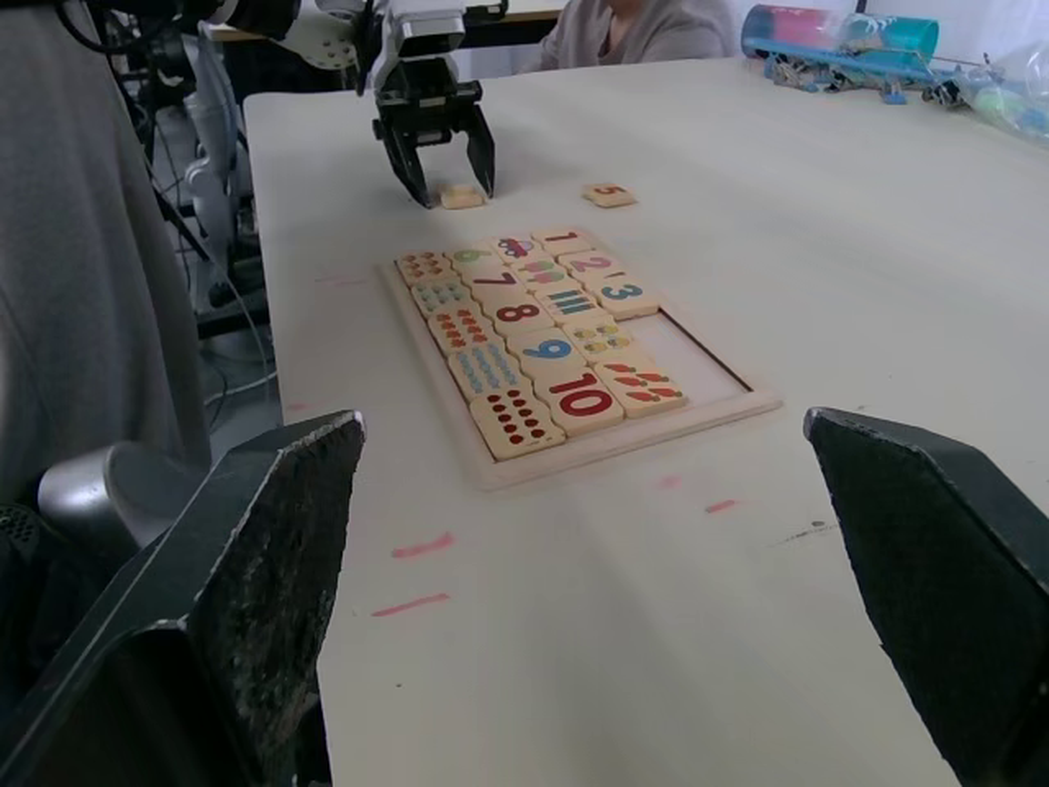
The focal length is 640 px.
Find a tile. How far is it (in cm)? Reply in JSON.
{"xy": [515, 425], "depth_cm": 24.9}
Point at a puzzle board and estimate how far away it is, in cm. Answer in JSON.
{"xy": [569, 381], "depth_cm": 27.0}
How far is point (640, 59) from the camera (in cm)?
102.1
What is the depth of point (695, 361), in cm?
28.4
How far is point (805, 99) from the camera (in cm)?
67.6
